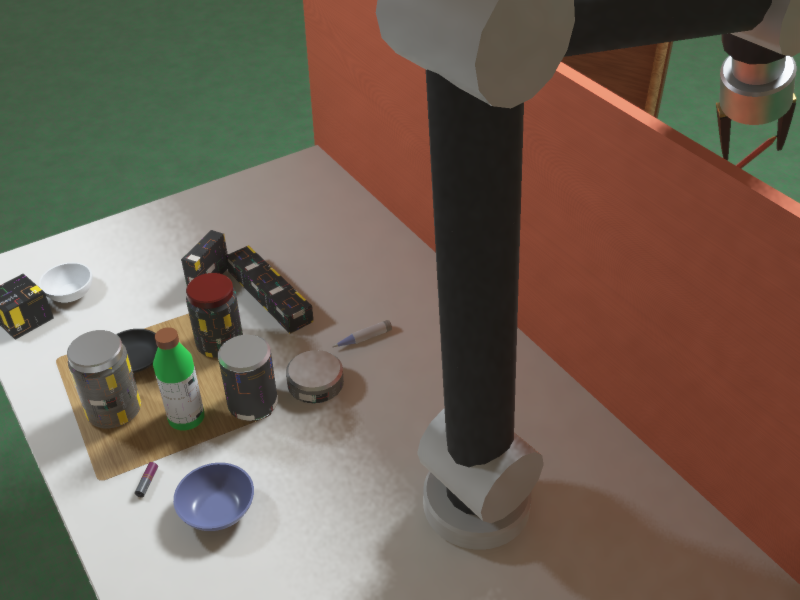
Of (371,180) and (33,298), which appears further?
(371,180)

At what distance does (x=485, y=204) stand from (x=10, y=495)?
1812 millimetres

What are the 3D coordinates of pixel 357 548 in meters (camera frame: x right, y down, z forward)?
(-0.054, 0.318, 1.171)

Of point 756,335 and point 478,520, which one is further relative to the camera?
point 478,520

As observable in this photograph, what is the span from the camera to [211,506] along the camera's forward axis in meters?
1.22

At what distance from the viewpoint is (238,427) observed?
1.32 metres

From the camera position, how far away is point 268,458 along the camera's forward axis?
4.201 feet

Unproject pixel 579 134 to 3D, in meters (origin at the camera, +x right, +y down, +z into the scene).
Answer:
(0.228, -0.210, 1.163)

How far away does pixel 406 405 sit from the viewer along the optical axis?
53.23 inches

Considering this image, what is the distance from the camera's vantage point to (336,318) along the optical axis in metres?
1.49

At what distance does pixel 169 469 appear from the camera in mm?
1267

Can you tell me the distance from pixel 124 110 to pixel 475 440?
2907mm

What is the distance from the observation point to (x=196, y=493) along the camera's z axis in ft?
4.02

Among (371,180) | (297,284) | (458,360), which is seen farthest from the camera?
(371,180)

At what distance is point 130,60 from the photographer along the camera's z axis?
152.69 inches

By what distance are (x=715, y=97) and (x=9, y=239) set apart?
8.727ft

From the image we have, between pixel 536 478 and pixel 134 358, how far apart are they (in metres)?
0.66

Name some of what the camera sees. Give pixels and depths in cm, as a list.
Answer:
- bowl (214, 496): 122.8 cm
- battery (146, 479): 123.8 cm
